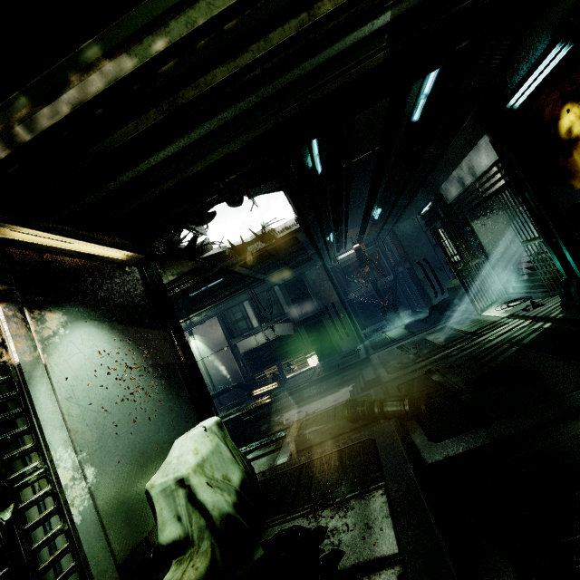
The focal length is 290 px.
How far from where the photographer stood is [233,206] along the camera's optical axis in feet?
15.2

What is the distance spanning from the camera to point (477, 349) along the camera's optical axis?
20.5 feet

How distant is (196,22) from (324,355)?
13248 millimetres

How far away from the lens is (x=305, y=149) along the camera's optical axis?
200 inches

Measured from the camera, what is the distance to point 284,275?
12430 millimetres

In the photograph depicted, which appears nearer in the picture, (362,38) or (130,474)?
(362,38)

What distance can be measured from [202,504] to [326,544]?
937 millimetres

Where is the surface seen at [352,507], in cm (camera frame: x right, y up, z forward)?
(50, -171, 229)

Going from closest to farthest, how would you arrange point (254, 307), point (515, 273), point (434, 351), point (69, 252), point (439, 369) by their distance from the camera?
point (69, 252), point (439, 369), point (434, 351), point (515, 273), point (254, 307)

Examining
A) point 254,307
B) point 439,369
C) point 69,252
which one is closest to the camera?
point 69,252

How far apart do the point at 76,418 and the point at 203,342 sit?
43.8ft

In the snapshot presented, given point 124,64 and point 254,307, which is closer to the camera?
point 124,64

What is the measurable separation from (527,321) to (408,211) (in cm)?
655

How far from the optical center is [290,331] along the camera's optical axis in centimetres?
1440

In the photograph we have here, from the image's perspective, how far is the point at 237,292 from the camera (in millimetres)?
11688

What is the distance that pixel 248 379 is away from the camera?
1473 cm

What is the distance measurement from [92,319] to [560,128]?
7630 mm

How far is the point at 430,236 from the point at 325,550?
13.5 meters

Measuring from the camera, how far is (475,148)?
7.50 metres

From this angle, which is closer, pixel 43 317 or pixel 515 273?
pixel 43 317

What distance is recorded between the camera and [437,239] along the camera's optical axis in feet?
30.2

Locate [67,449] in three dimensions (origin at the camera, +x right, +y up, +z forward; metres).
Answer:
(-1.63, -1.17, 2.12)

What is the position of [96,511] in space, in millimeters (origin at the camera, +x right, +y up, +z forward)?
(-1428, -1636, 2141)
